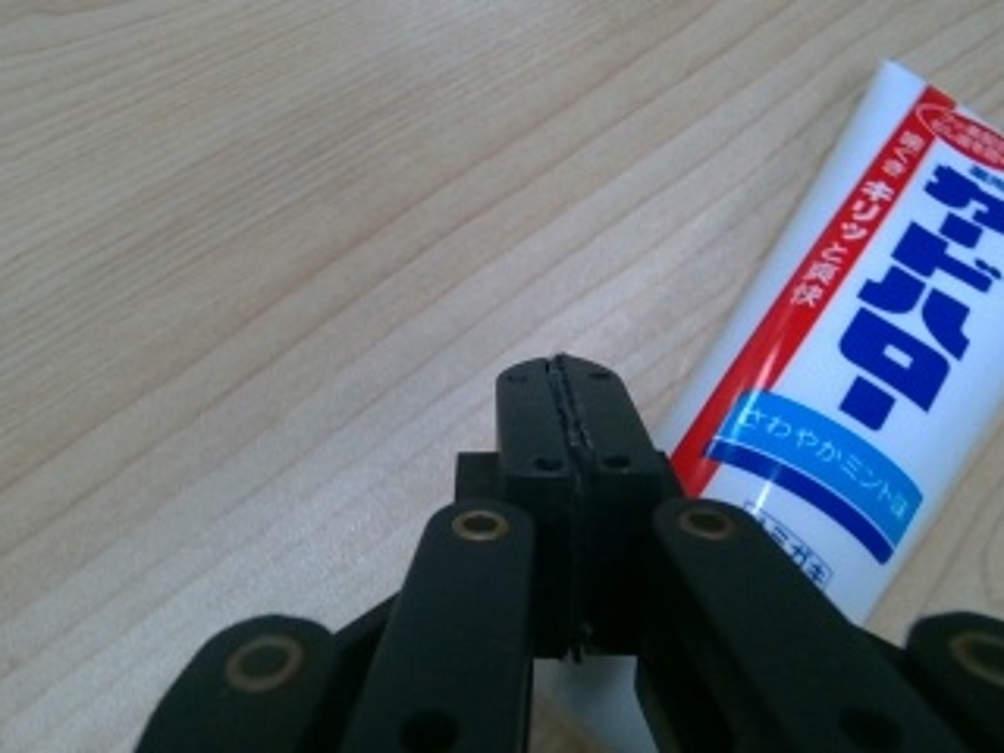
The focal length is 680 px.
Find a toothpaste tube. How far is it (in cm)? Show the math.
Location: (870, 359)
Endpoints: (766, 269), (989, 416)
Size in the image = sqrt((989 - 766)^2 + (416 - 269)^2) = 267 px
Actual size: about 4.8 cm
Depth = focal length * actual size / size in the image = 680 * 4.8 / 267 = 12.2 cm
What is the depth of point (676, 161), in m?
0.154
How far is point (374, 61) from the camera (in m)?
0.163
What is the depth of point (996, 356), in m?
0.124
